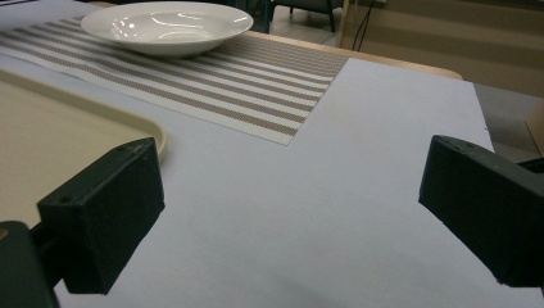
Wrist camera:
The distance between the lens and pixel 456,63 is 4.4 feet.
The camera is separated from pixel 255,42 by 1.4 feet.
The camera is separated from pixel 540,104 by 5.6 feet.
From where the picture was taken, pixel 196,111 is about 0.8 feet away.
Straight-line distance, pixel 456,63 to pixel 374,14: 1.5 feet.
